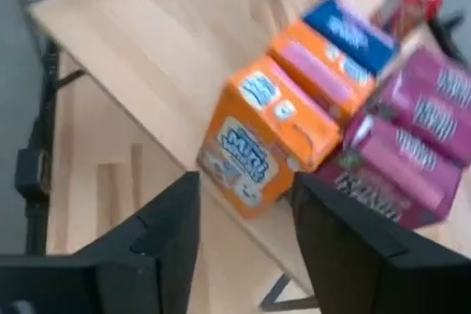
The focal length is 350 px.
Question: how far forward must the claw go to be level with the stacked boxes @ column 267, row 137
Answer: 4.1 in forward.

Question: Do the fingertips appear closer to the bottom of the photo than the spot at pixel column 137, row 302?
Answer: Nope.

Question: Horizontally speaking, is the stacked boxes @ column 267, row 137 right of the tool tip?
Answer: yep

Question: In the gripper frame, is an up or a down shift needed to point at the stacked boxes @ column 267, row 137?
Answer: Down.

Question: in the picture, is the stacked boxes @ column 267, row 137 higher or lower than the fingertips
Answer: Higher.

